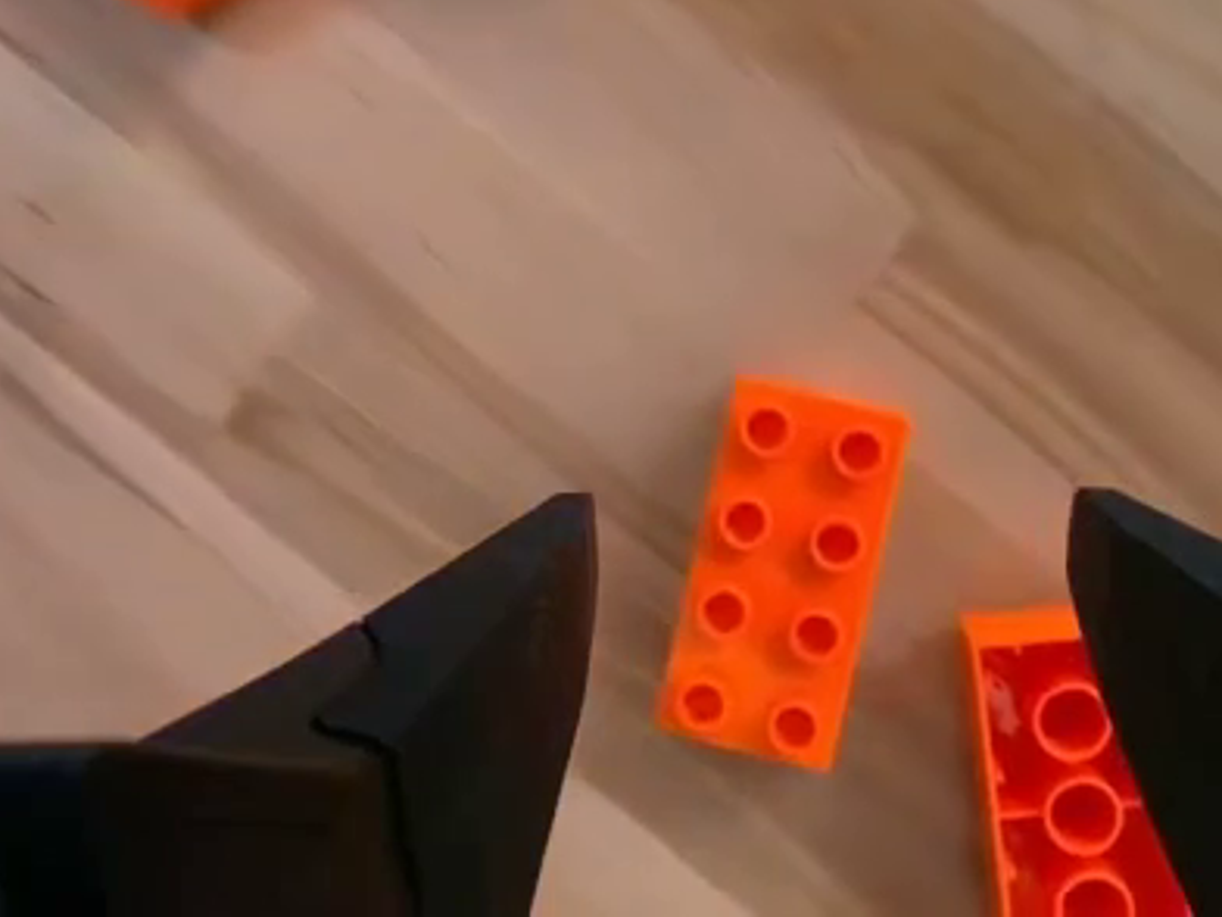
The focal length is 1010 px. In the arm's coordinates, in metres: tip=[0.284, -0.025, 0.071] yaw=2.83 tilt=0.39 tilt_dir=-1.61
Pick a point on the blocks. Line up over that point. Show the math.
Blocks: at (787, 572)
Spot straight below the gripper: (848, 472)
Gap right in the image: about -0.010 m
Gap up in the image: about -0.018 m
Image right, in the arm's axes = (cos(yaw), sin(yaw)) = (cos(2.83), sin(2.83)) = (-0.952, 0.307)
Image up, in the arm's axes = (-sin(yaw), cos(yaw)) = (-0.307, -0.952)
Move = gap right * image right + gap up * image up = -0.010 * (-0.952, 0.307) + (-0.018) * (-0.307, -0.952) = (0.015, 0.014) m
Target = tip + move = (0.284, -0.025) + (0.015, 0.014) = (0.299, -0.011) m
Length of the move = sqrt(0.015^2 + 0.014^2) = 0.021 m
Already lined up (within 0.02 m)? 0.021 >= 0.02, so no
